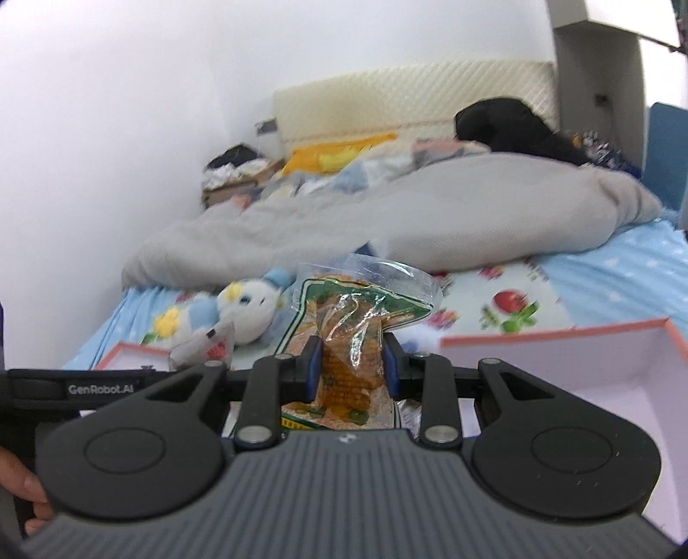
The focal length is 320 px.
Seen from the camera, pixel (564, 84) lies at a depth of 141.1 cm.
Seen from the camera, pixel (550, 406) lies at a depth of 5.8 cm.
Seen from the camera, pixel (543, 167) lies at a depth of 79.6 cm.
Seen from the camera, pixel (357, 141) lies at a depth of 180.7 cm.
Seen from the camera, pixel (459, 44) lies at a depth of 151.7 cm.
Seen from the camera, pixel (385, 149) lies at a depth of 107.5 cm.
